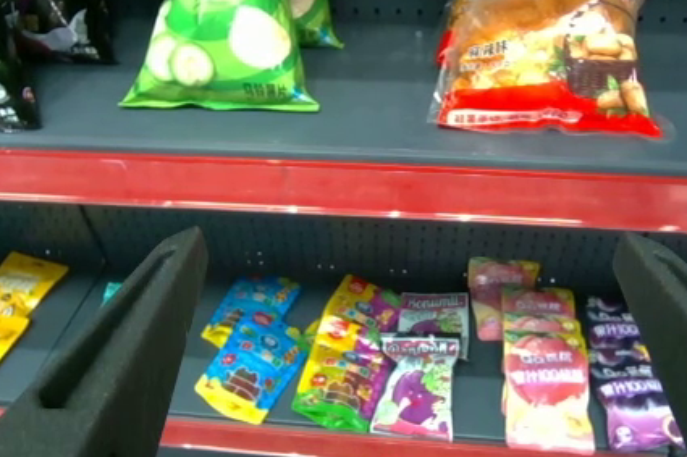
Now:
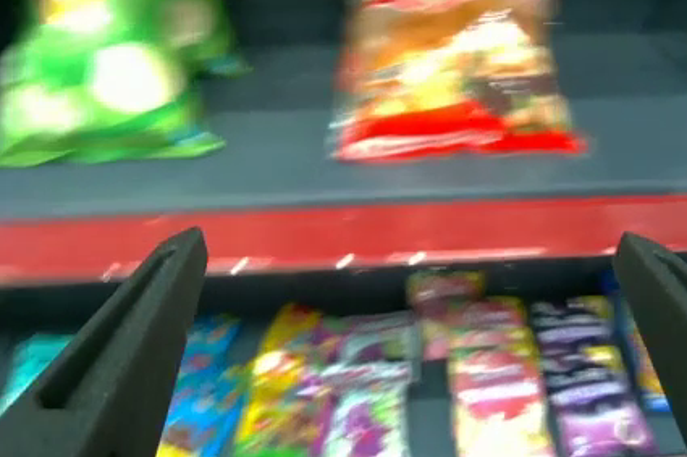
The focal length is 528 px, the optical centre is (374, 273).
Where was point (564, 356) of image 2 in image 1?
[615, 350]
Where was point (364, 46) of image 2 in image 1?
[465, 23]
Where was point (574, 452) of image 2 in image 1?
[617, 442]
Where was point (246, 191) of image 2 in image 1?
[349, 145]
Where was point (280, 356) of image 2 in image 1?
[339, 321]
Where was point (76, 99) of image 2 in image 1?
[206, 52]
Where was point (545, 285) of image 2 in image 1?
[602, 280]
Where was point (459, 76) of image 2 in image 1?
[550, 58]
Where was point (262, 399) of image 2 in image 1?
[320, 358]
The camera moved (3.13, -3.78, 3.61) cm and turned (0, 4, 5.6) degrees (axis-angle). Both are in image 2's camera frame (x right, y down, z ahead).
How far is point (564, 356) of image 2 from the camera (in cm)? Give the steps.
Same point in image 1: (615, 350)
Lens distortion: small
Without the rotation = (615, 350) rotated by (0, -4, -5.6) degrees = (578, 326)
Disparity in y = 326 - 356 = -30 px
Pixels from centre = 326 - 273 = 53 px
Depth = (focal length * move down - pixels from centre * move ahead) / disparity = (528 * (-3.78) - 53 * 3.61) / (-30) = (-1995.84 - 191.33) / (-30) = -2187.17 / (-30) = 72.9 cm
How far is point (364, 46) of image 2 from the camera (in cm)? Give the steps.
Same point in image 1: (465, 23)
Lens distortion: small
Without the rotation = (465, 23) rotated by (0, -4, -5.6) degrees = (403, 19)
Disparity in x = 403 - 364 = 39 px
Pixels from centre = 403 - 374 = 29 px
Depth = (focal length * move right - pixels from centre * move ahead) / disparity = (528 * 3.13 - 29 * 3.61) / 39 = (1652.64 - 104.69) / 39 = 1547.95 / 39 = 39.7 cm
